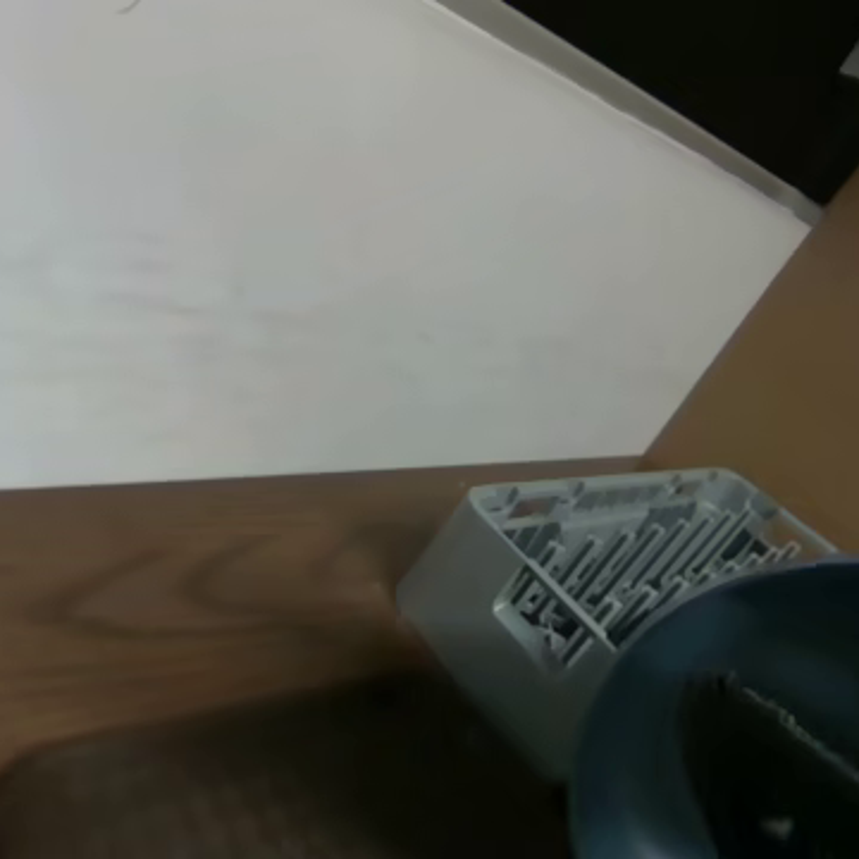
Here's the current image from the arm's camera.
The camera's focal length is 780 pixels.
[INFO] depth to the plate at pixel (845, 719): 302 mm
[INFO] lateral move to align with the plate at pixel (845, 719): Right by 205 mm
